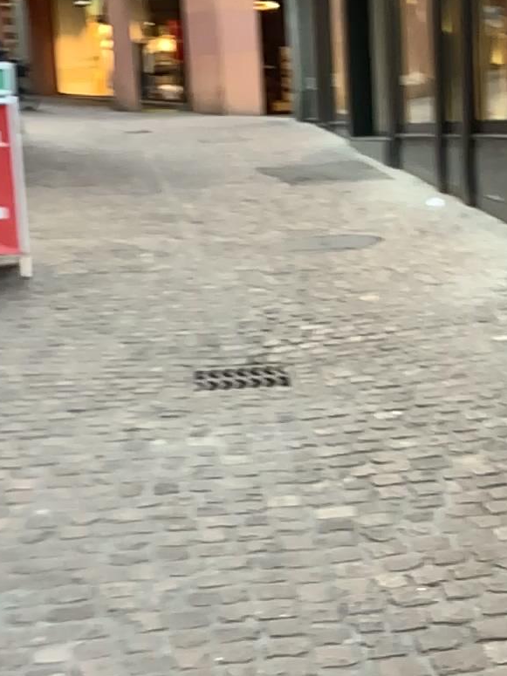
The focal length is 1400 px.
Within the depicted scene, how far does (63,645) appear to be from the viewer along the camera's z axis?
3.07 m

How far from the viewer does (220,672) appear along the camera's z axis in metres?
2.92

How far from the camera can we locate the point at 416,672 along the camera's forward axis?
287cm

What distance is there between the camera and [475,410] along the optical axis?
468cm

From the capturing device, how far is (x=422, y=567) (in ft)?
11.2

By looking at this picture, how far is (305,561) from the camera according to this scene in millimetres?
3501

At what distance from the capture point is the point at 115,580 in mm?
3431
